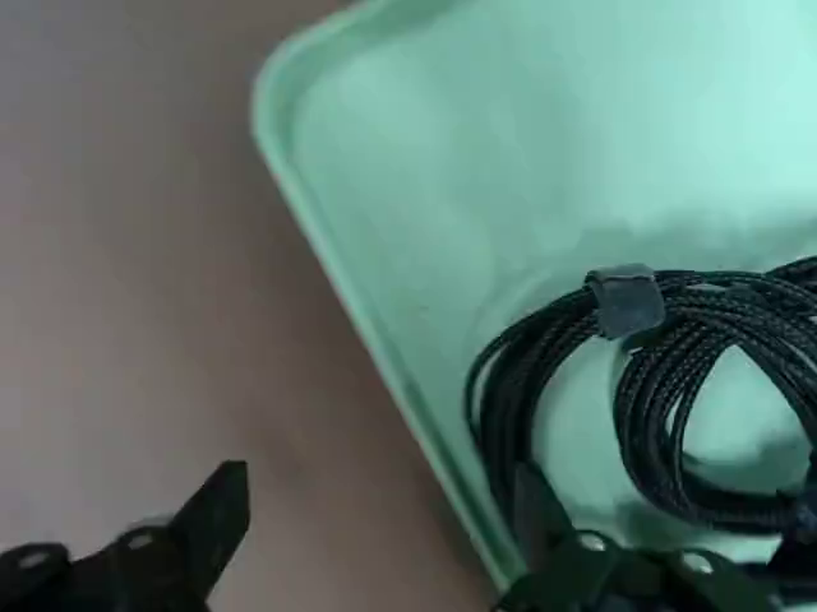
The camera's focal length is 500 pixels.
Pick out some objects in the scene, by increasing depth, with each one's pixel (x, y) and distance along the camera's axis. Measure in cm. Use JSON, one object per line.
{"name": "black braided cable", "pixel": [769, 315], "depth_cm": 21.0}
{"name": "light green tray", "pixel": [453, 168], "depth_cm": 21.1}

